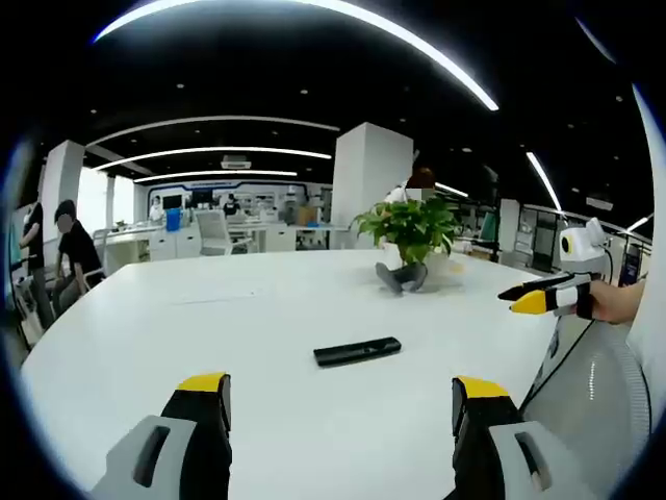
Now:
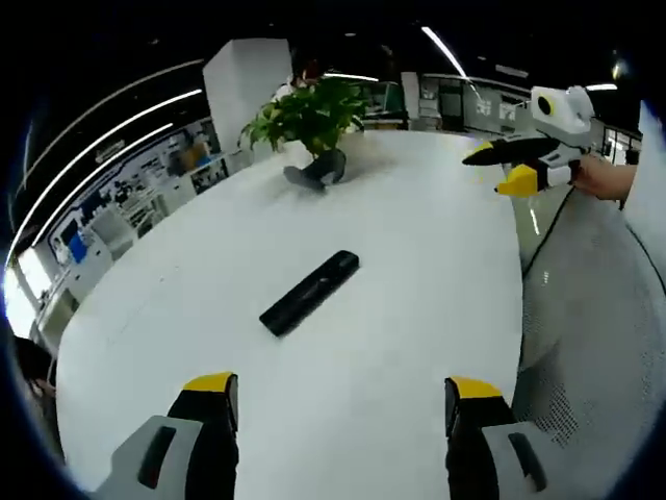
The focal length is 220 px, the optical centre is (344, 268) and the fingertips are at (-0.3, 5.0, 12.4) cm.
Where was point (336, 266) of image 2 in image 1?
[383, 345]
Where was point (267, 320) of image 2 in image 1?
[319, 354]
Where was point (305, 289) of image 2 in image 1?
[354, 348]
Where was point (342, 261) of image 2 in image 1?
[388, 344]
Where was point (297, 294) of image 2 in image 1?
[347, 349]
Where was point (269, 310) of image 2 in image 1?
[322, 349]
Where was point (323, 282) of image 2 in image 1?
[369, 350]
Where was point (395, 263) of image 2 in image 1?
[428, 358]
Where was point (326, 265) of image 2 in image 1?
[376, 341]
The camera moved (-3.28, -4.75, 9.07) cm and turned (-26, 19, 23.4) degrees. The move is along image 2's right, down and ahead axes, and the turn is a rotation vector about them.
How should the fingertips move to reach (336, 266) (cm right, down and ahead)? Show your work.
Match in image 1: (383, 345)
Lens distortion: too large to triangulate
Estimated depth ≈ 29.1 cm
Right of the camera = (x - centre x) · depth / focal length = (336 - 344) · 29.1 / 220 = -1.1 cm
Down from the camera = (y - centre y) · depth / focal length = (266 - 268) · 29.1 / 220 = -0.3 cm
From the fingertips = (right, down, depth) - fingertips = (-1.1, -0.3, 29.1) - (-0.3, 5.0, 12.4) = (-0.8, -5.3, 16.7) cm
Between the fingers? no
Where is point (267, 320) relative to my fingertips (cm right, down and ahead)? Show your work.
Match in image 1: (319, 354)
Lens distortion: too large to triangulate
Estimated depth ≈ 23.8 cm
Right of the camera ≈ -8.8 cm
Down from the camera ≈ 5.9 cm
From the fingertips = (right, down, depth) - fingertips = (-8.8, 5.9, 23.8) - (-0.3, 5.0, 12.4) = (-8.5, 0.9, 11.4) cm
Between the fingers? no
